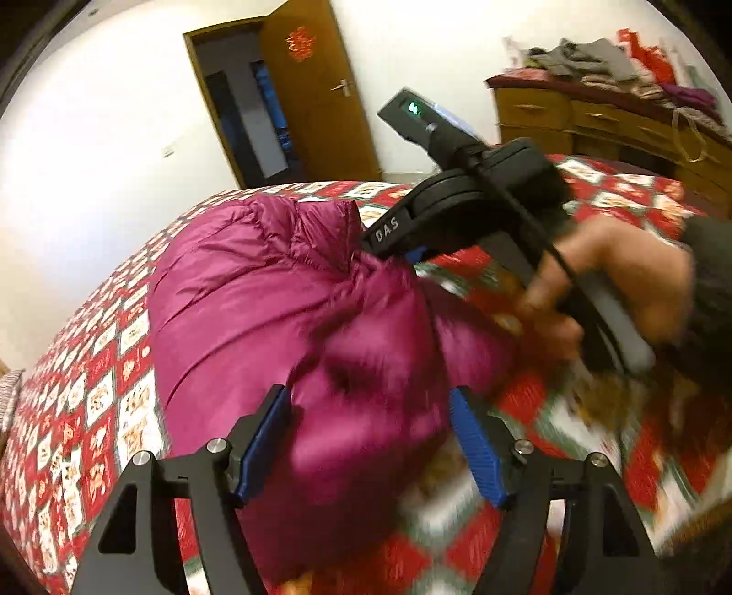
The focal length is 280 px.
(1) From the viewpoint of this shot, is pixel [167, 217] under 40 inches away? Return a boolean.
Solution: False
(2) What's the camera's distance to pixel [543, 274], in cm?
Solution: Approx. 11.4 centimetres.
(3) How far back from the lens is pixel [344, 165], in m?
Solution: Approx. 2.295 metres.
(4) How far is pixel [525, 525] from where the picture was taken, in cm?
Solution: Approx. 4.3 centimetres.
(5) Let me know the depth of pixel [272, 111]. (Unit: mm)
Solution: Approx. 3229 millimetres.
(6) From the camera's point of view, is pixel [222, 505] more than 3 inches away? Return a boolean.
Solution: False
